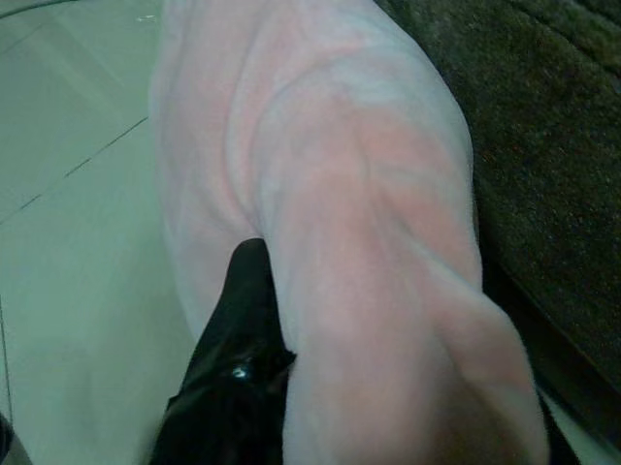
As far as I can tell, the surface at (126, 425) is 440 millimeters from the camera.
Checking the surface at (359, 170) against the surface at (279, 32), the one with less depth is the surface at (359, 170).
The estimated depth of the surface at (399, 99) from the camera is 82 millimeters.
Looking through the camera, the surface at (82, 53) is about 838 millimeters away.
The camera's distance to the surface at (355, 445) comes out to 67 millimeters.
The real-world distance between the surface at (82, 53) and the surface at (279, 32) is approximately 933 millimeters.
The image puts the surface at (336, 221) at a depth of 63 millimeters.
